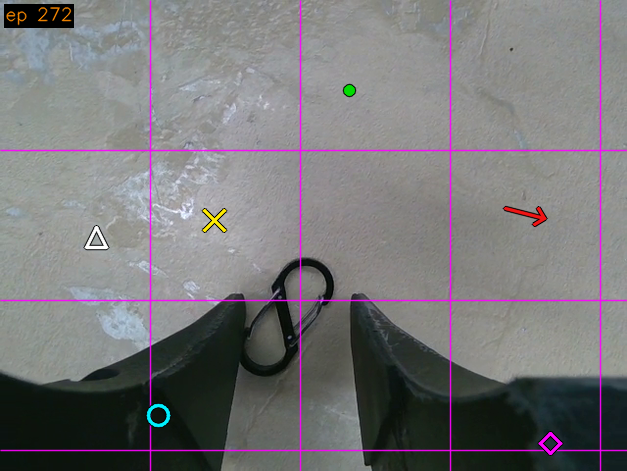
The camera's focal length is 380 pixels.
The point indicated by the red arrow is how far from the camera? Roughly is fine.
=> about 159 millimetres
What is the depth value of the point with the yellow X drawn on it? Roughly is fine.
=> about 153 millimetres
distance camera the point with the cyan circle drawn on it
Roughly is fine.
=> about 66 millimetres
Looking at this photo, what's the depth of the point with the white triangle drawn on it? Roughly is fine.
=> about 151 millimetres
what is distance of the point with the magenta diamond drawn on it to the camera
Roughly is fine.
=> about 31 millimetres
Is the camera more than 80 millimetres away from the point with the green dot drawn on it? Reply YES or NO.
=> YES
